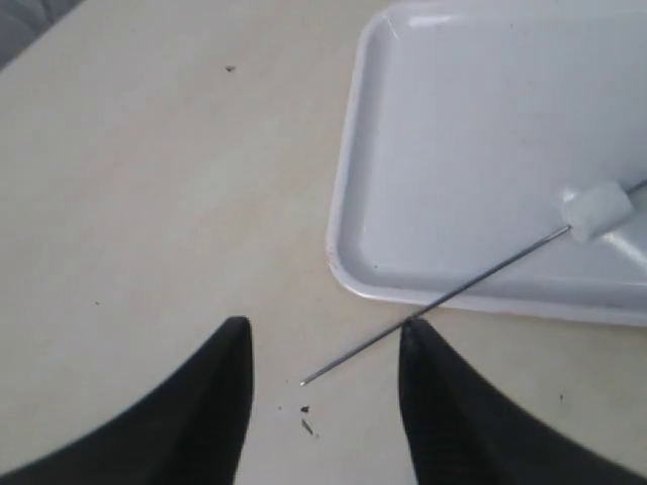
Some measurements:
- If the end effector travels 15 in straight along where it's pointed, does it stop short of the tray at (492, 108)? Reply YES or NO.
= NO
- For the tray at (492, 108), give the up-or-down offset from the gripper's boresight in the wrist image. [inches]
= up 1.3
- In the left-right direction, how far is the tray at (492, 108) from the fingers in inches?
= right 3.7
